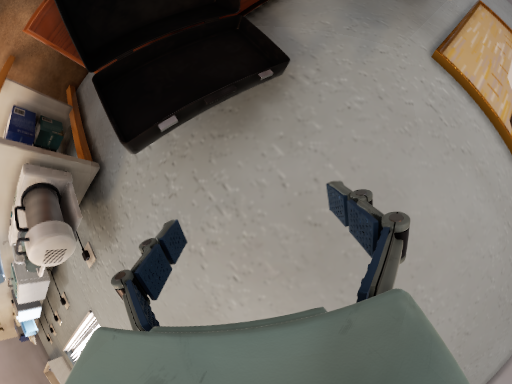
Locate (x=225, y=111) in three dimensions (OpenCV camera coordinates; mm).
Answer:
(-83, -219, 542)

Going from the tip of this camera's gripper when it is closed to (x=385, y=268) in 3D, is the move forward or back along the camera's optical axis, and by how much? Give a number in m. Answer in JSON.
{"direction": "back", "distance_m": 0.099}

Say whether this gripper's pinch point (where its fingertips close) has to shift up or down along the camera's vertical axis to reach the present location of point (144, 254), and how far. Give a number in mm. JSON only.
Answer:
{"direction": "down", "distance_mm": 21}

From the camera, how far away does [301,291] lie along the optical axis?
0.445m

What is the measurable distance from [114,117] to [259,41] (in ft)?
1.278

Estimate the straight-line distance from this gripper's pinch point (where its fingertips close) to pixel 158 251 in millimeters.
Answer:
78

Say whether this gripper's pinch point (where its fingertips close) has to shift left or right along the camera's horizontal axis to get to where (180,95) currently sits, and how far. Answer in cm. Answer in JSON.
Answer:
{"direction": "left", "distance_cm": 15.5}

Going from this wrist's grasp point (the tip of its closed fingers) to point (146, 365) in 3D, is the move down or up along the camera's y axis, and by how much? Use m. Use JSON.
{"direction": "down", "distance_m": 0.020}

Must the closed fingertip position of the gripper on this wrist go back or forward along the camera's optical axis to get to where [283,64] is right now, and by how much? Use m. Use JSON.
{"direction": "forward", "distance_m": 0.241}

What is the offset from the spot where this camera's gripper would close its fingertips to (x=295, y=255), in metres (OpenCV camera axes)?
(0.092, 0.123, 0.289)

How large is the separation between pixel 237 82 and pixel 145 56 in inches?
9.23

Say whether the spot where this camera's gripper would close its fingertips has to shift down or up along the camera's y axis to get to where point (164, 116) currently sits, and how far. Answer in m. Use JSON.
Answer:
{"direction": "up", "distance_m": 0.171}

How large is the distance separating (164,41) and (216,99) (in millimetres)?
216

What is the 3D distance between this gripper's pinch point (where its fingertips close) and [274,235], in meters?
0.320

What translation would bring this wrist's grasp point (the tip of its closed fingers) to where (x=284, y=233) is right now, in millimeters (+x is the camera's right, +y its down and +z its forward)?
(67, 73, 301)

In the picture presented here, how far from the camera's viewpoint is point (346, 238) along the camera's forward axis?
1.420 feet

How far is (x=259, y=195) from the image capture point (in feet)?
1.621

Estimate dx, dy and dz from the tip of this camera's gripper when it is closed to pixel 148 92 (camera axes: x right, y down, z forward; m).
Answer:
(-0.226, -0.233, 0.206)

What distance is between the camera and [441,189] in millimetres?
377

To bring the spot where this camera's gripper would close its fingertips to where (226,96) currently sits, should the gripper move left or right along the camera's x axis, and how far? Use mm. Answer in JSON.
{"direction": "left", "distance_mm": 57}
